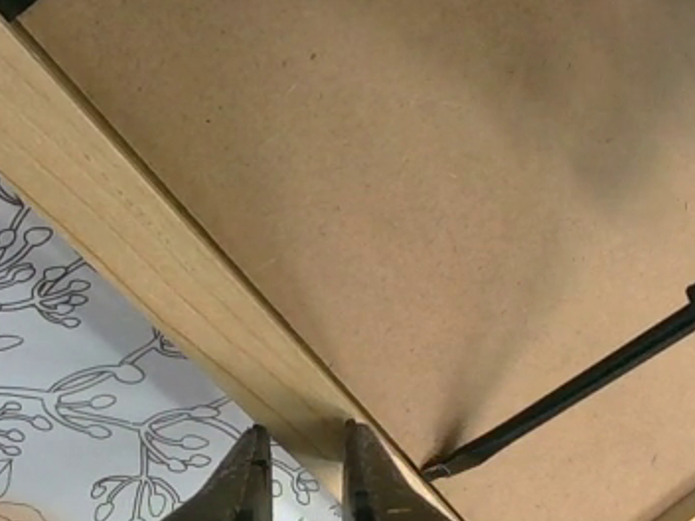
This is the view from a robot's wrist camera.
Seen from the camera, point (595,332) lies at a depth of 170 millimeters.
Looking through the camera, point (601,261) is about 163 millimeters away.
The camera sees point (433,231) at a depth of 146 millimeters.
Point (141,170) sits 118 millimeters from the camera.
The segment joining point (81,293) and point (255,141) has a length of 41 millimeters.
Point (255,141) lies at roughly 128 millimeters from the camera.
